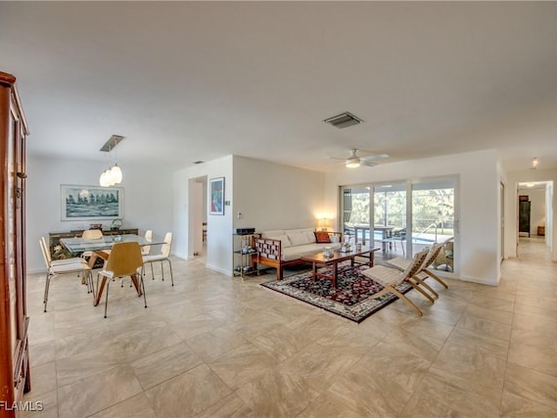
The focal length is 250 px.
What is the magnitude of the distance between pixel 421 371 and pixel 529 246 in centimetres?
993

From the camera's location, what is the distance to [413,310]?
10.5 feet

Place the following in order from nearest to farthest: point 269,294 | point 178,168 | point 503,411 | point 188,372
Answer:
point 503,411, point 188,372, point 269,294, point 178,168

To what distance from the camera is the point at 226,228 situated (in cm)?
537

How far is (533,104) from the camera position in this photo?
2536 millimetres

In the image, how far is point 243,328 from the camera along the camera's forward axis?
2859 mm

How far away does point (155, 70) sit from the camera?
6.83ft

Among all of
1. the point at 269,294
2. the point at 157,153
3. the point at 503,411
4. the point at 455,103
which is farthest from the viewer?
the point at 157,153

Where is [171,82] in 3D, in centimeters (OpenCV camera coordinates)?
(-93, -111, 227)

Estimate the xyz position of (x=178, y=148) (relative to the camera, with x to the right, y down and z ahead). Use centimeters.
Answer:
(-180, -110, 466)

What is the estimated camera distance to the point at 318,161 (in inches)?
224

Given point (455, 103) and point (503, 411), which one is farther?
point (455, 103)

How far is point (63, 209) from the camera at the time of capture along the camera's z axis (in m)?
5.95

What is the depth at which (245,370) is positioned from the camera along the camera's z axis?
213 centimetres

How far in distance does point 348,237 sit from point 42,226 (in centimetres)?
718

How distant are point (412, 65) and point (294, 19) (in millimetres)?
1036

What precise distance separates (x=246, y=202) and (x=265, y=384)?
3784mm

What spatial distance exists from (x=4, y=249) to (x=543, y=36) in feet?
10.5

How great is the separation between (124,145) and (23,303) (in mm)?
3334

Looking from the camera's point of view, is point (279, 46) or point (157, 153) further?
point (157, 153)

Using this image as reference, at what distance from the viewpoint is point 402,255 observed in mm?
6199

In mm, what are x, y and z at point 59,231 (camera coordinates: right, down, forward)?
(-4921, 507, 5910)

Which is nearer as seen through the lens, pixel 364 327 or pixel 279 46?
pixel 279 46
